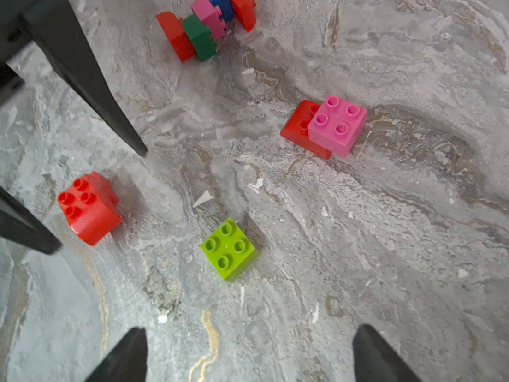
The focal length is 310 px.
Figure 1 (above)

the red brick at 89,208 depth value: 10.1 inches
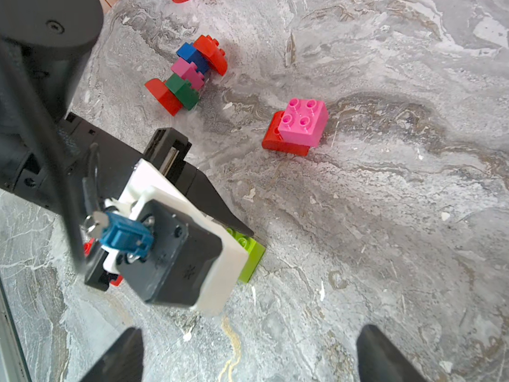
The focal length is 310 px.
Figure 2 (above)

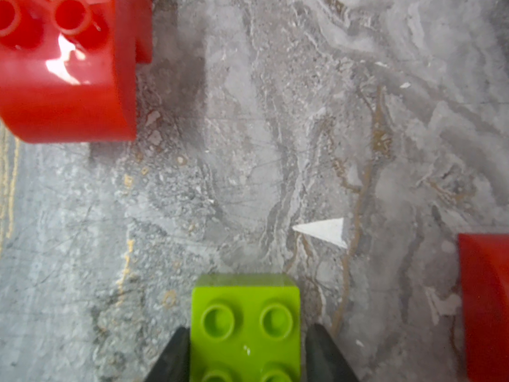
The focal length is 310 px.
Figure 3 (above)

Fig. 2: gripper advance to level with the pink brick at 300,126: 7.1 inches
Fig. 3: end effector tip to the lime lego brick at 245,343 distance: 0.3 inches
